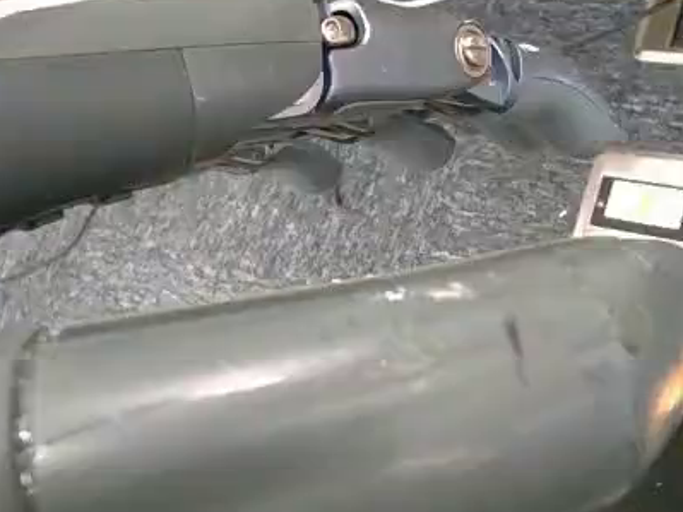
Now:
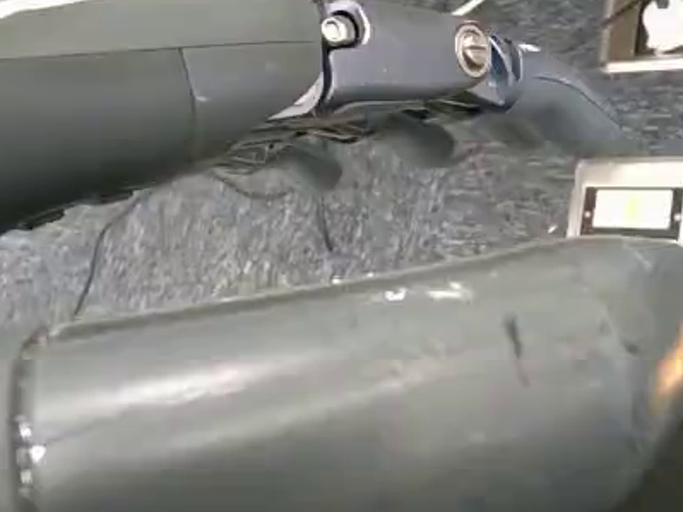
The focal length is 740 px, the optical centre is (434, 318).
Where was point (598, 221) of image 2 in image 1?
[610, 212]
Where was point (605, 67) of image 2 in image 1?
[639, 55]
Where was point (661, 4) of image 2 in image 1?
out of view
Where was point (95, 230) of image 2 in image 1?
hidden
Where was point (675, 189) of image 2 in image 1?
out of view
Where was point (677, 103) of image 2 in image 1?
out of view
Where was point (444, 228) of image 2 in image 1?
[455, 198]
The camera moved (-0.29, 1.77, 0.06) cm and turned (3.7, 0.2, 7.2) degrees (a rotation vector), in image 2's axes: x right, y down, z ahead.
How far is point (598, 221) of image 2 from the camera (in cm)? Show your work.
Match in image 1: (610, 212)
Lens distortion: small
Without the rotation = (610, 212) rotated by (-3.7, -0.2, -7.2) degrees = (594, 240)
Parallax in y = 240 − 221 = 19 px
Pixels from centre = 240 − 318 = -78 px
Depth = (focal length × move down − pixels from centre × move ahead) / parallax = (740 × 1.77 − (-78) × 0.06) / 19 = (1309.8 − (-4.68)) / 19 = 1314.48 / 19 = 69.2 cm
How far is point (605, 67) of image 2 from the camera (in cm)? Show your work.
Match in image 1: (639, 55)
Lens distortion: small
Without the rotation = (639, 55) rotated by (-3.7, -0.2, -7.2) degrees = (601, 85)
Parallax in y = 85 − 67 = 18 px
Pixels from centre = 85 − 318 = -233 px
Depth = (focal length × move down − pixels from centre × move ahead) / parallax = (740 × 1.77 − (-233) × 0.06) / 18 = (1309.8 − (-13.98)) / 18 = 1323.78 / 18 = 73.5 cm
